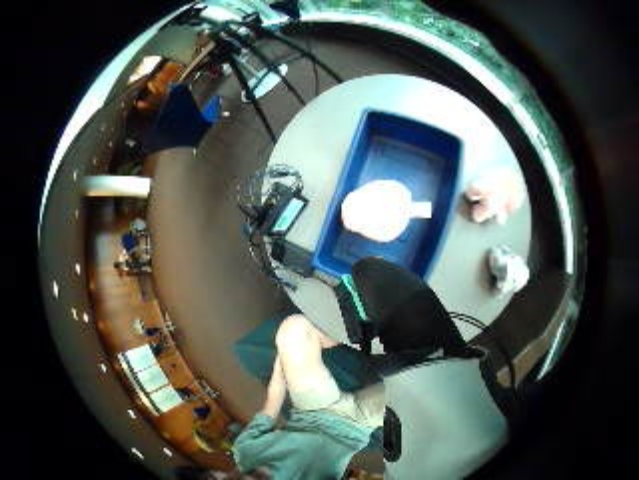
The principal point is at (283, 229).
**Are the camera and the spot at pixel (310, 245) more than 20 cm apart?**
yes

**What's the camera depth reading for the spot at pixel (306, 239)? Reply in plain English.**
Approximately 47 cm.

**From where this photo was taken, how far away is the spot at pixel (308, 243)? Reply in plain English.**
It's about 47 cm away.

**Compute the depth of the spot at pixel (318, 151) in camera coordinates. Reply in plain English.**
It's about 46 cm away.

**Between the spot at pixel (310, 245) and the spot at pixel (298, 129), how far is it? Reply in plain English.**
The distance is about 41 cm.

